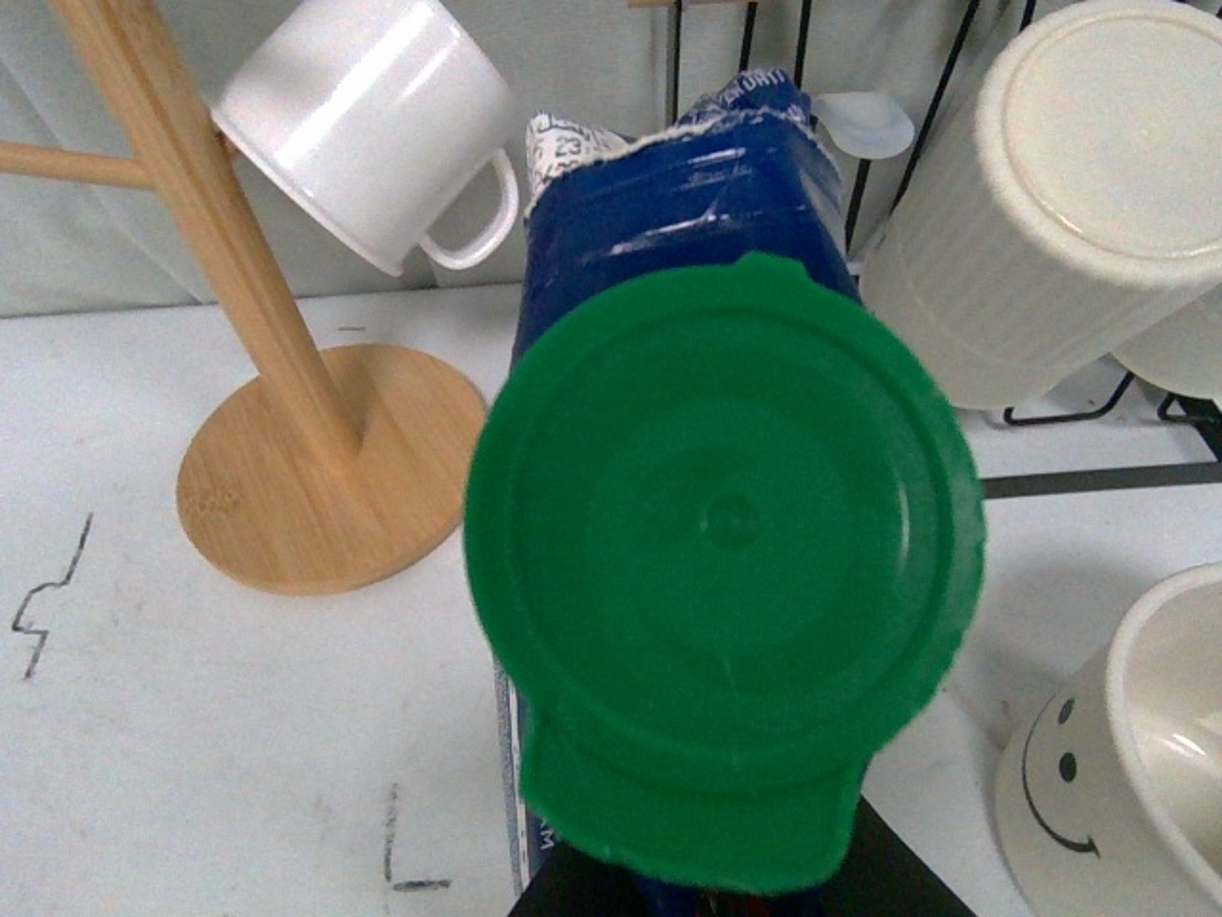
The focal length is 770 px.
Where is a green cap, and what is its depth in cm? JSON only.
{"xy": [726, 554], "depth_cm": 5.7}
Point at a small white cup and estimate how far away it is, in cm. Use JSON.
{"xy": [373, 115], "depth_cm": 20.4}
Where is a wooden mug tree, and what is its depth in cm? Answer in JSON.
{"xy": [327, 469], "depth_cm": 30.2}
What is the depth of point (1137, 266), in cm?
16.8
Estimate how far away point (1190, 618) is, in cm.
19.0
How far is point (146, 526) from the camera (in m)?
0.309
